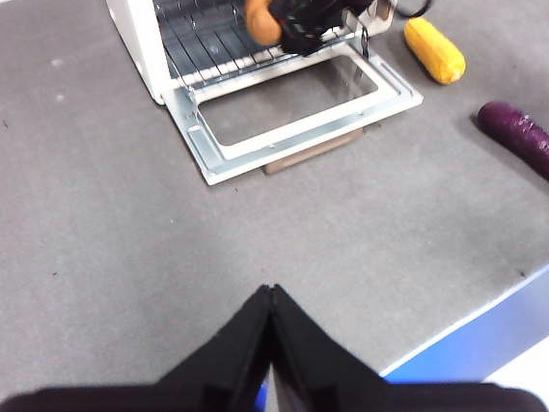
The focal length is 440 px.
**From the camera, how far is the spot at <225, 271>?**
46.9 centimeters

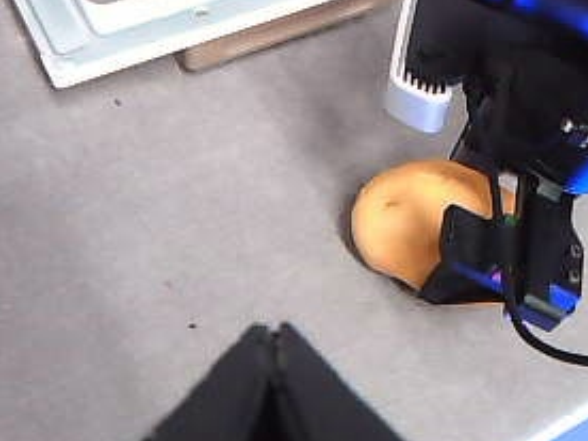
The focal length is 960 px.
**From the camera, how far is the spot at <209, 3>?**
49.1 centimeters

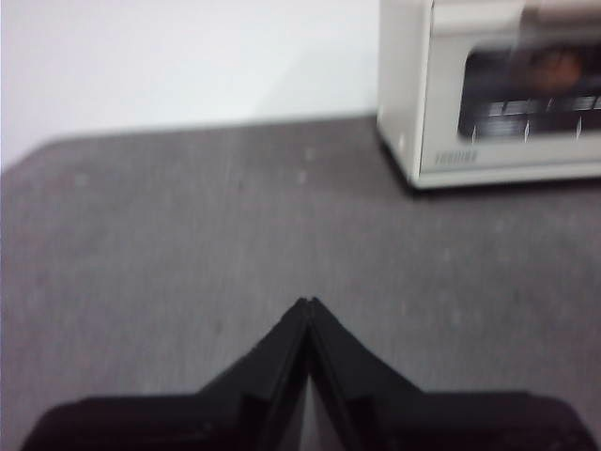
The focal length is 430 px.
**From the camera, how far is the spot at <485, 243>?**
37.8 centimeters

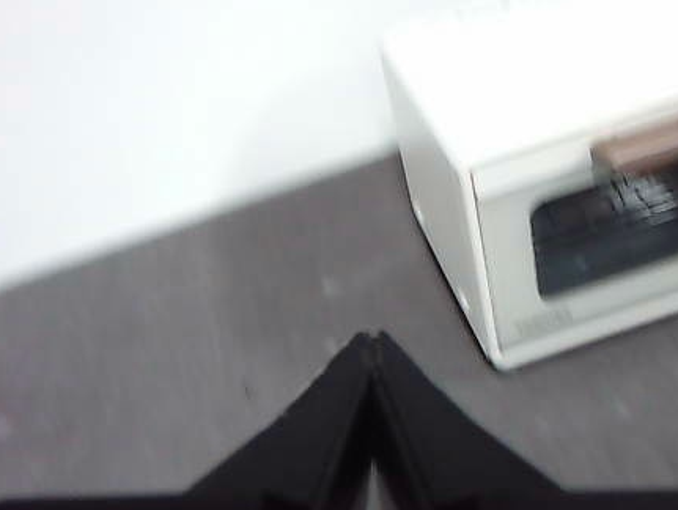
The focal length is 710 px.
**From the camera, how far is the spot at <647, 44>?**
45.9 centimeters

